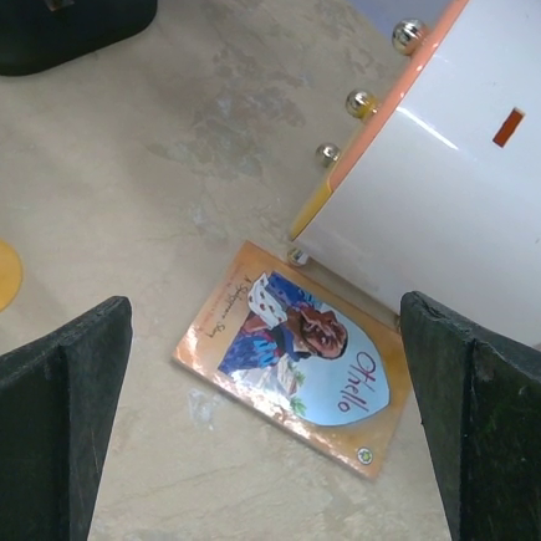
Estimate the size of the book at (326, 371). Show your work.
Actual span: about 19.8 cm
Endpoints: (208, 298), (398, 416)
Span in pixels = sqrt((398 - 208)^2 + (416 - 298)^2) = 224 px
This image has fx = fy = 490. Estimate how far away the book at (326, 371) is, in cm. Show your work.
Distance from the camera = focal length * actual span / span in pixels = 490 * 19.8 / 224 = 43.3 cm
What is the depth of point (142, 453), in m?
0.382
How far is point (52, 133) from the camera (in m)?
0.464
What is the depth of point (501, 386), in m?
0.085
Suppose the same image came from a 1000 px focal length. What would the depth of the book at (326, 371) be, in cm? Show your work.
Distance from the camera = focal length * actual span / span in pixels = 1000 * 19.8 / 224 = 88.4 cm
